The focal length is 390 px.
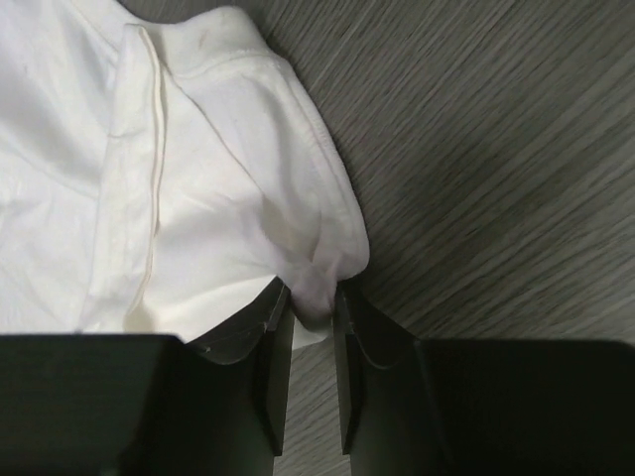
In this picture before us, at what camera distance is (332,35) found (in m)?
0.142

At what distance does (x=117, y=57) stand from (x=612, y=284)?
9.08 inches

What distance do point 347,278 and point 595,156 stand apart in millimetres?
88

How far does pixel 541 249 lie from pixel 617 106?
42 millimetres

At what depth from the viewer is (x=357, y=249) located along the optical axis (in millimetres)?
146

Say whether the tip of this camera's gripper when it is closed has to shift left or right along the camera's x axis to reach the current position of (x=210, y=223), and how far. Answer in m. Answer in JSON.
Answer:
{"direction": "left", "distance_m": 0.049}

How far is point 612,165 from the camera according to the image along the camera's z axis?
0.333 ft

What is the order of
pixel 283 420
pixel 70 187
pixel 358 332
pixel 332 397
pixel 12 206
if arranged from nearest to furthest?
pixel 358 332 < pixel 283 420 < pixel 332 397 < pixel 70 187 < pixel 12 206

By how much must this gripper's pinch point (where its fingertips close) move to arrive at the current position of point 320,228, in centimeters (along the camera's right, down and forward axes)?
(0.4, -2.2, 0.8)

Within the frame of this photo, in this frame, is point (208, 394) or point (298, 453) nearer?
point (208, 394)

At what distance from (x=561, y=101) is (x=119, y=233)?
22.3cm

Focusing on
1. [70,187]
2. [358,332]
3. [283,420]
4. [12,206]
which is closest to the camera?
[358,332]

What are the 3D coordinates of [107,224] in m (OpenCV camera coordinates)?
(-0.126, -0.008, 0.231)

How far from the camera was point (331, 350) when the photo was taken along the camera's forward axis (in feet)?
0.526

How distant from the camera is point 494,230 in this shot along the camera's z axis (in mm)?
120

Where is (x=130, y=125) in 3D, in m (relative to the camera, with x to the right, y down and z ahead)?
(-0.101, -0.060, 0.206)

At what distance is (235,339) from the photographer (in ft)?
0.277

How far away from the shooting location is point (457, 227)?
0.126 m

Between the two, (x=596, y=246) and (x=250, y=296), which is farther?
(x=250, y=296)

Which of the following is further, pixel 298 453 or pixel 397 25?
pixel 298 453

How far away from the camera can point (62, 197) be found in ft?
0.878

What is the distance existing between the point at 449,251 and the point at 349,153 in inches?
2.00

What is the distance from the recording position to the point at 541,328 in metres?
0.116

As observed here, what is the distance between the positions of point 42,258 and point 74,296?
47mm

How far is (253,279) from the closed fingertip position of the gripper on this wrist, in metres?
0.038

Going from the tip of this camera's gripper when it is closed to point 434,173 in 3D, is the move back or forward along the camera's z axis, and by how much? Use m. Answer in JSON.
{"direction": "back", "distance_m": 0.021}

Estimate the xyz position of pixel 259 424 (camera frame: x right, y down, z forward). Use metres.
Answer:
(-0.011, 0.035, 0.072)
